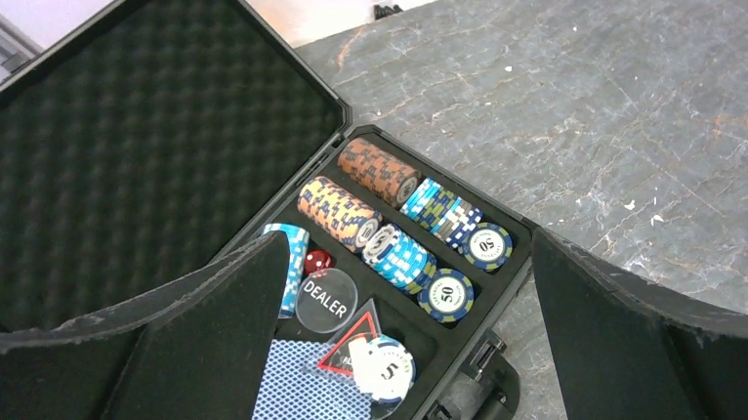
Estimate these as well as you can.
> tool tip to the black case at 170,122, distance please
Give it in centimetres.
31.4 cm.
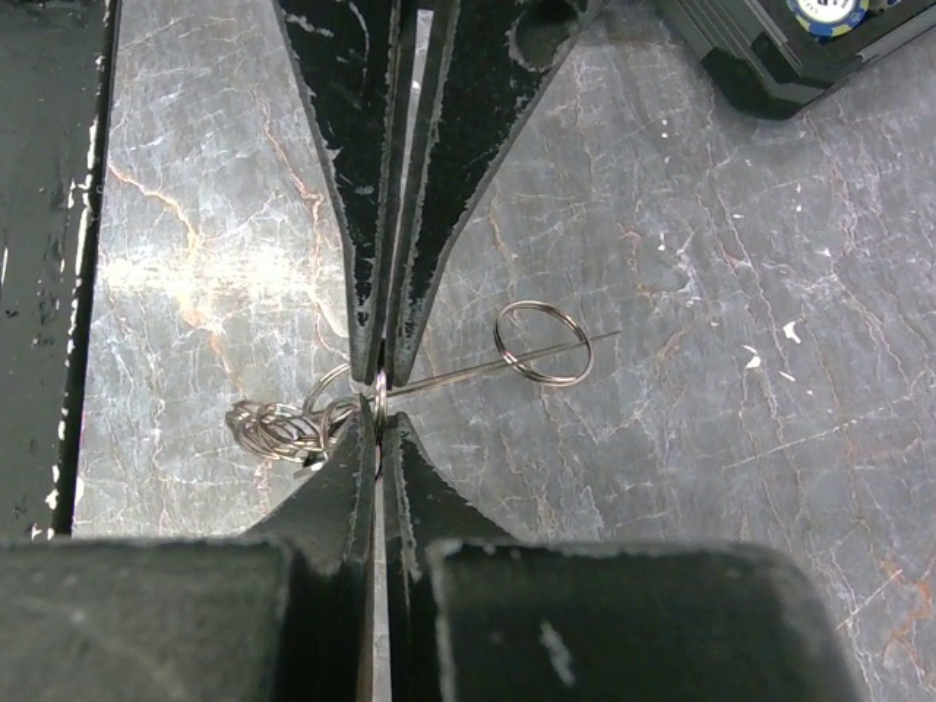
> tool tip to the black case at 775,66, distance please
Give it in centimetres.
26.0 cm.
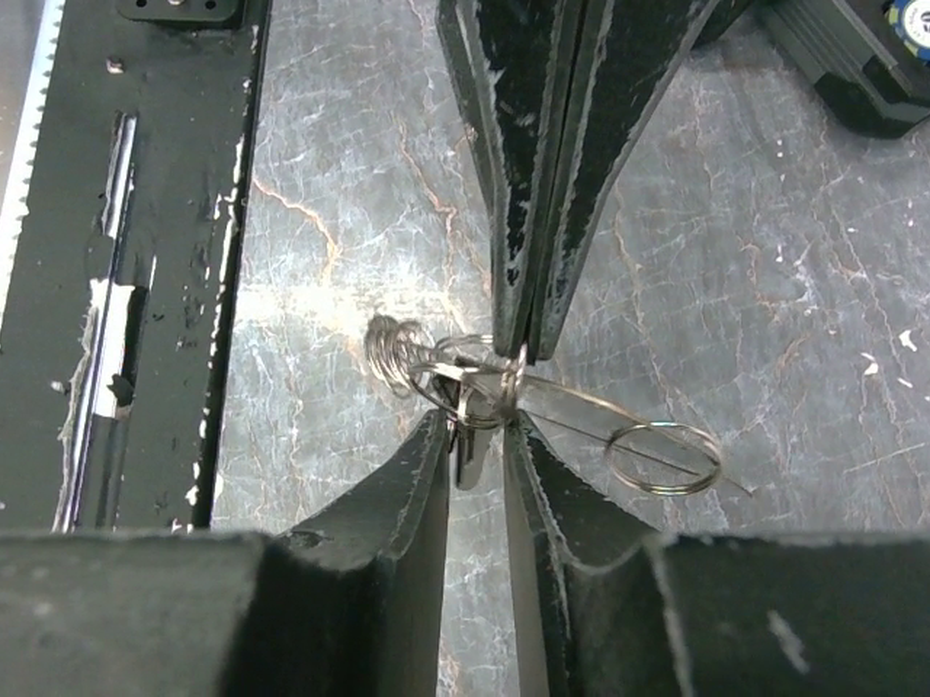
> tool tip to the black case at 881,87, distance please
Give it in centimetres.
27.9 cm.
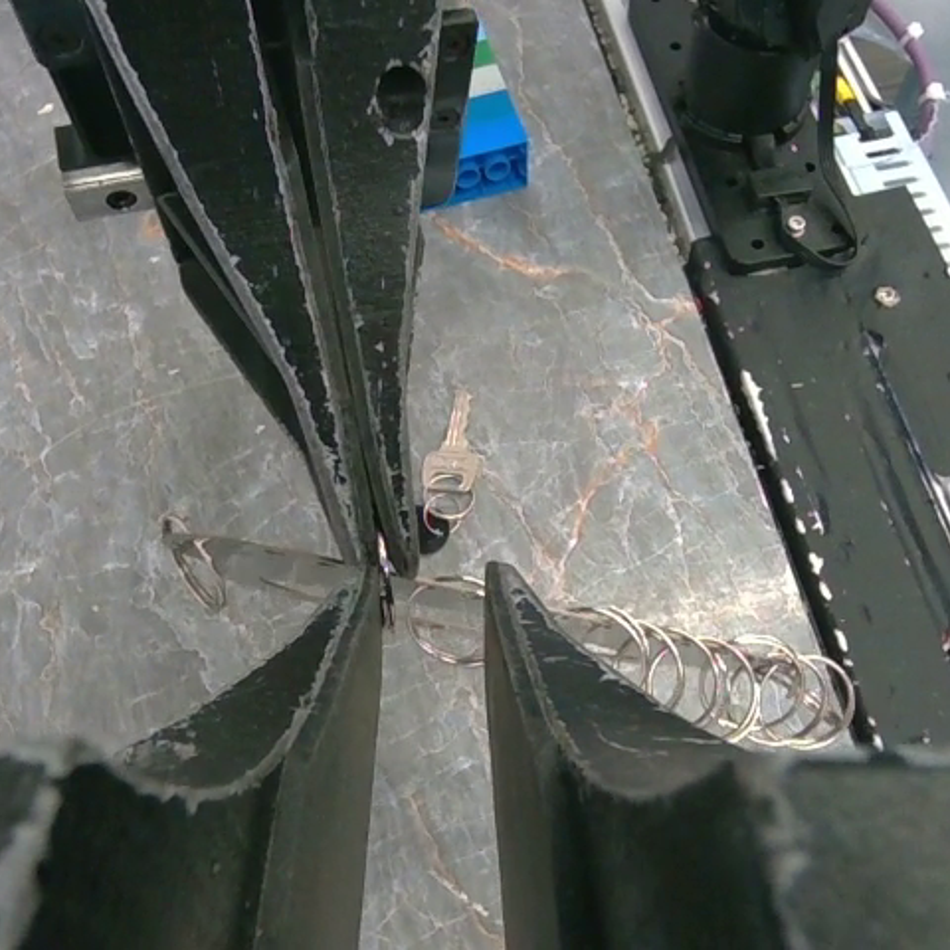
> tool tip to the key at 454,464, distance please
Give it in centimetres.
24.1 cm.
